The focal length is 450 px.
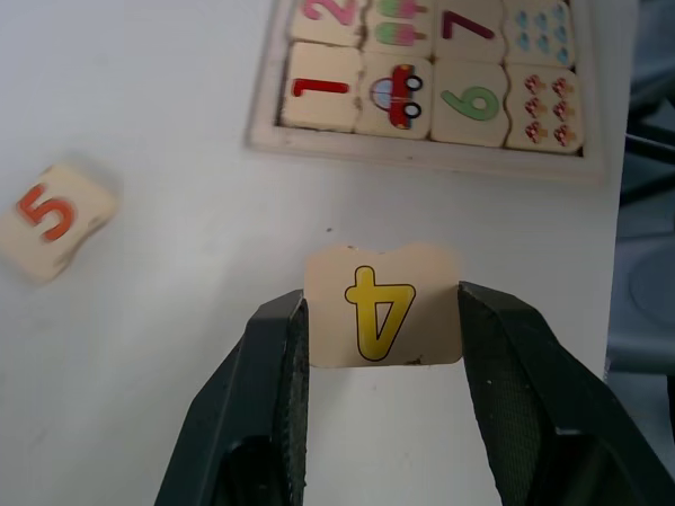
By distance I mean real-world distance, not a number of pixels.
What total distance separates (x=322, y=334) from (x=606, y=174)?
129mm

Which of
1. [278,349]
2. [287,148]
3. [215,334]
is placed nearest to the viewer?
[278,349]

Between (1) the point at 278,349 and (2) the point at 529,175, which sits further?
(2) the point at 529,175

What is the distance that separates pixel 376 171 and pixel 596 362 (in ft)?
0.31

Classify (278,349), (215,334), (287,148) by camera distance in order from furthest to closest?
1. (287,148)
2. (215,334)
3. (278,349)

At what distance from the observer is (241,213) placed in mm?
154

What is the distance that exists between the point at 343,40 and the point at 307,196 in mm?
66

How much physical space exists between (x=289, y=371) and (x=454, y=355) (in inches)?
1.69

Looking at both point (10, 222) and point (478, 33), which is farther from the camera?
point (478, 33)

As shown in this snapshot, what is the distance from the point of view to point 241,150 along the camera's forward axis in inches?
6.37

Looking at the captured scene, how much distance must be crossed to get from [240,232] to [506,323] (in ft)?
0.33

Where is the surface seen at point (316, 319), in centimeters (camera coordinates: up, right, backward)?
(-1.5, -0.5, -9.9)

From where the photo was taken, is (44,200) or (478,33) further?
(478,33)

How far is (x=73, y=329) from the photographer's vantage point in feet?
0.46

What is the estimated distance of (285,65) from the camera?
6.62 inches

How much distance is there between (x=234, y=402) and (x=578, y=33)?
0.644 feet

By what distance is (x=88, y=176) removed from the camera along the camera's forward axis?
0.16m

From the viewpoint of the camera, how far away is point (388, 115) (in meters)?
0.16

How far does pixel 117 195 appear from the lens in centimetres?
15.6

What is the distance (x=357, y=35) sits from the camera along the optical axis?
0.17 meters

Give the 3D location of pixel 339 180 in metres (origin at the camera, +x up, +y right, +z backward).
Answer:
(0.026, 0.001, -0.158)

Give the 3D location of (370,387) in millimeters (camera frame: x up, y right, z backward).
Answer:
(-40, 10, -133)

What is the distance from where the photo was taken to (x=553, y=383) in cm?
6.3
